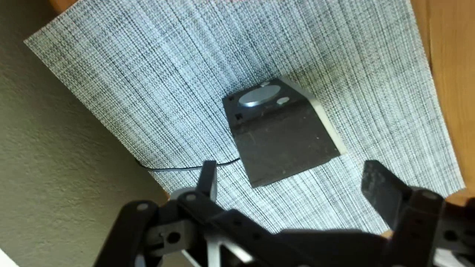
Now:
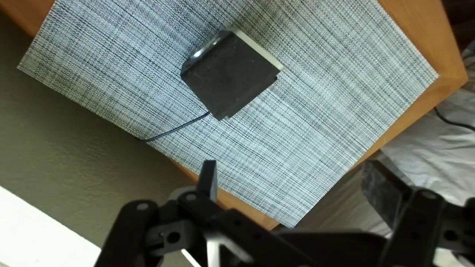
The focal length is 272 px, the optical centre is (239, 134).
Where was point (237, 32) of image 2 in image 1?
[312, 100]
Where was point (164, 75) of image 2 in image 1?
[195, 103]
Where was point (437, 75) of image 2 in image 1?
[463, 186]
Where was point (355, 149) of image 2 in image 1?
hidden
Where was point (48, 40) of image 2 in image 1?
[76, 22]
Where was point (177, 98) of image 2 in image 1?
[200, 132]
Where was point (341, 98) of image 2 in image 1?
hidden
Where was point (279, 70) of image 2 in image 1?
[340, 154]
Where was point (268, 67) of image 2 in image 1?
[330, 148]
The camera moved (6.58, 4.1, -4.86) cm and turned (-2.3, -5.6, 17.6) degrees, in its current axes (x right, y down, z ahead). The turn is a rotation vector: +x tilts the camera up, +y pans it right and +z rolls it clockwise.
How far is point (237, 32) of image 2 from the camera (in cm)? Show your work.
Match in image 1: (312, 100)
Lens distortion: small
With the camera's turn undone = (312, 100) rotated by (2.3, 5.6, -17.6) degrees = (325, 62)
Shift in x = 325 - 237 = 88 px
Pixels from centre = 325 - 239 = 86 px
Depth = (focal length × move right - pixels from centre × move ahead) / shift = (272 × 6.58 - 86 × (-4.86)) / 88 = (1789.76 - (-417.96)) / 88 = 2207.72 / 88 = 25.1 cm
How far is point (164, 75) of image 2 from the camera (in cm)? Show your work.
Match in image 1: (195, 103)
Lens distortion: small
With the camera's turn undone = (195, 103) rotated by (2.3, 5.6, -17.6) degrees = (213, 103)
Shift in x = 213 - 164 = 49 px
Pixels from centre = 213 - 239 = -26 px
Depth = (focal length × move right - pixels from centre × move ahead) / shift = (272 × 6.58 - (-26) × (-4.86)) / 49 = (1789.76 - 126.36) / 49 = 1663.4 / 49 = 33.9 cm
